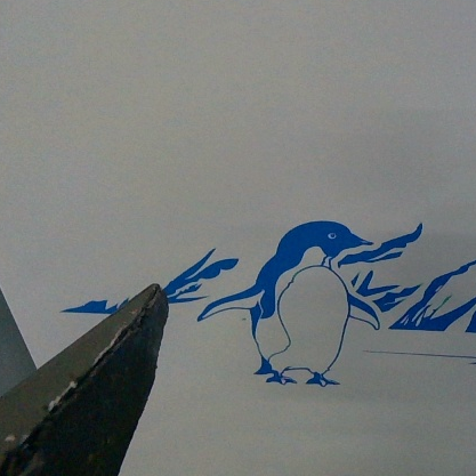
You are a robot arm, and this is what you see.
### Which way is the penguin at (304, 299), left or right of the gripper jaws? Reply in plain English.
The side of the gripper that the penguin at (304, 299) is on is the left.

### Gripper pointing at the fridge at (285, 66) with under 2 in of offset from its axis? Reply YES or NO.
YES

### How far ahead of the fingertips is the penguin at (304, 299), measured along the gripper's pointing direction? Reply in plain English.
To be level with the penguin at (304, 299), the gripper must still advance 12.2 cm.

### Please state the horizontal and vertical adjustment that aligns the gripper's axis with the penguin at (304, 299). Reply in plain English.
The in-plane displacement from the gripper axis to the penguin at (304, 299) amounts to 1.0 cm to the left and 10.5 cm down.

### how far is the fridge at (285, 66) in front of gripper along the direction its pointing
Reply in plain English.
The forward distance from the fingertips along the gripper's pointing direction to the fridge at (285, 66) is 12.3 cm.

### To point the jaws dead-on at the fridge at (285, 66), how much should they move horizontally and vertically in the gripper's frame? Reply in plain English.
Aligning the claw with the fridge at (285, 66) in the tool frame takes 1.8 cm to the left and 2.4 cm up.

